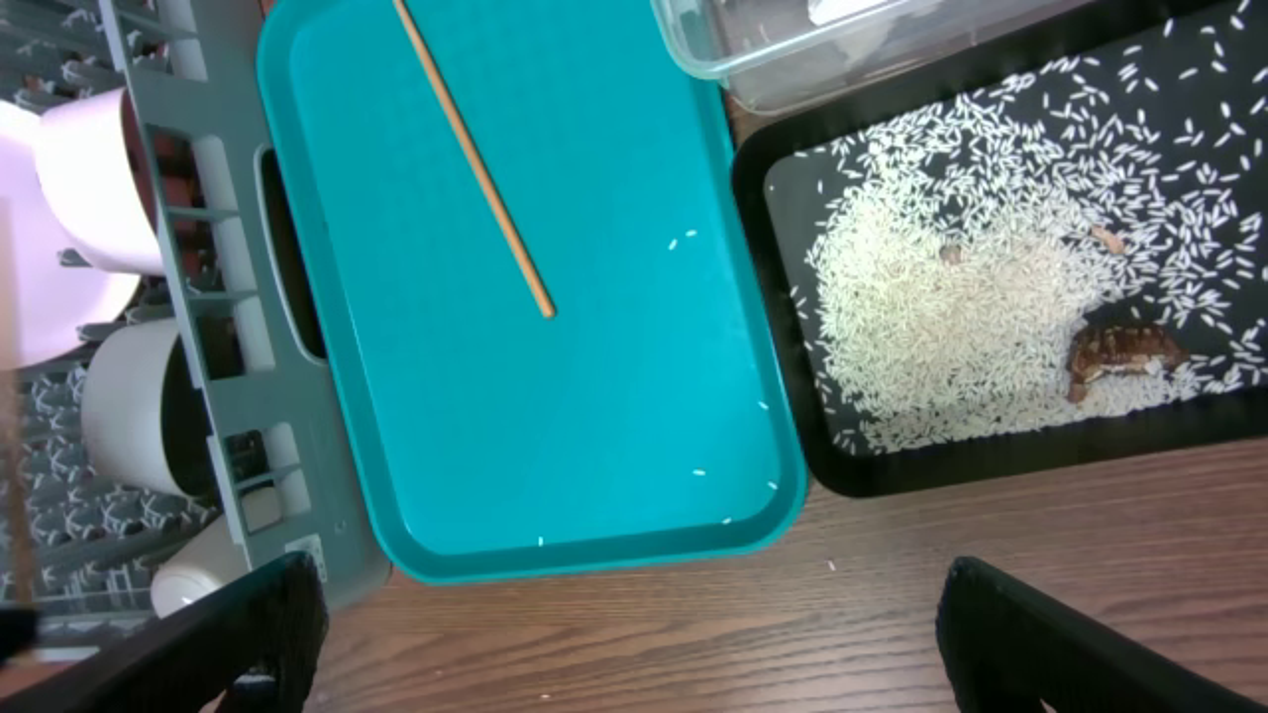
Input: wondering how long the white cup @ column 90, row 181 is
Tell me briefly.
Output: About 9.7 cm.
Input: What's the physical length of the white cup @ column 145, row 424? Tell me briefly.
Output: It comes to about 10.0 cm.
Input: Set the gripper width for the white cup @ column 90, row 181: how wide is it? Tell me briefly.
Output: The white cup @ column 90, row 181: about 5.7 cm.
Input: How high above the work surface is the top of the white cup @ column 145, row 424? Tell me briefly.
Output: It reaches 13.3 cm.
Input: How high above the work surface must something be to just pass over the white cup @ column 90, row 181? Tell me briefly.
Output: Its top is 12.2 cm up.
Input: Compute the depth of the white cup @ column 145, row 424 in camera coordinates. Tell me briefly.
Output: It's about 35.2 cm away.
